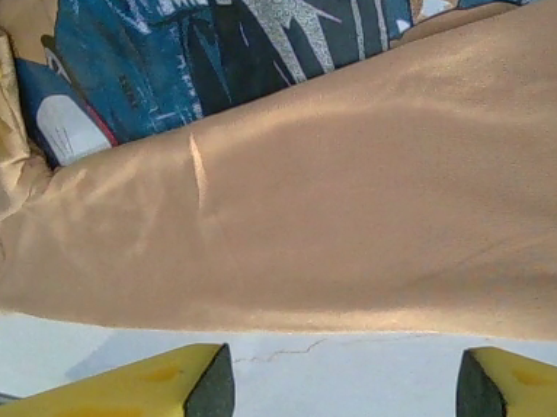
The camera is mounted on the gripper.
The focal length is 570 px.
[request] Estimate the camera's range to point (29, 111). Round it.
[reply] 13 inches
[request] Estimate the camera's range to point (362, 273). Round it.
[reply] 9 inches
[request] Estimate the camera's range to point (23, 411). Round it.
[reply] 3 inches
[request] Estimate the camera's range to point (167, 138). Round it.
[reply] 10 inches
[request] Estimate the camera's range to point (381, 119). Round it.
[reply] 7 inches
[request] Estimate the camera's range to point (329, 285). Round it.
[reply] 10 inches
